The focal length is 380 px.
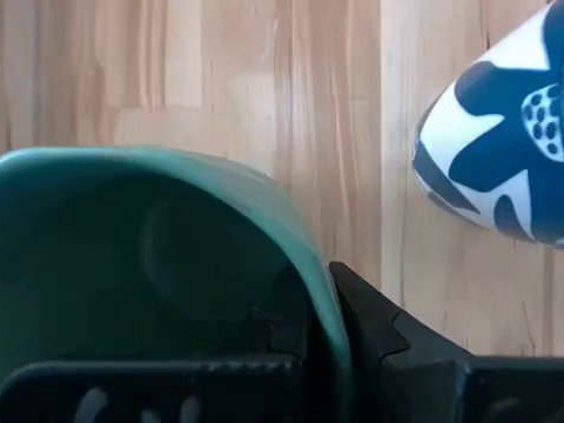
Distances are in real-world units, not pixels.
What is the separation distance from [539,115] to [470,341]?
143 mm

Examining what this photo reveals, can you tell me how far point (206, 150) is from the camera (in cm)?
18.3

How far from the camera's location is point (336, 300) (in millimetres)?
81

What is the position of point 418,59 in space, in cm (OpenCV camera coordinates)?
(6.9, -7.6, 19.0)

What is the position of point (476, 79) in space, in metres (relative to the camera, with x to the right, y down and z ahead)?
(0.064, -0.044, 0.124)

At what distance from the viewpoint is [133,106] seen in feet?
0.591

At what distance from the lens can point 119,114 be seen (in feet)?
0.590

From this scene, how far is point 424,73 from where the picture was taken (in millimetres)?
191

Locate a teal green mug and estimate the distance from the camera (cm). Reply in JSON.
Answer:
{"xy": [108, 259], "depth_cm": 13.7}

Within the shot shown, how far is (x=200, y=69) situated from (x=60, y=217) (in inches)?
4.10

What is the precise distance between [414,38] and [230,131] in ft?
0.338

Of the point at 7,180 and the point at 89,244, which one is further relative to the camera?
the point at 89,244

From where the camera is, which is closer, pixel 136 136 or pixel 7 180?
pixel 7 180

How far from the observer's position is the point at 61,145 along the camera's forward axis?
17.8cm

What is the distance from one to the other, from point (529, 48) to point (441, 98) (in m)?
0.056

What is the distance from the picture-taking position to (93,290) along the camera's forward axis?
13.1 cm

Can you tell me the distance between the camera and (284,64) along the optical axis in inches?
7.29

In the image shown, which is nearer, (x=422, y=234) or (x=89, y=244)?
(x=89, y=244)
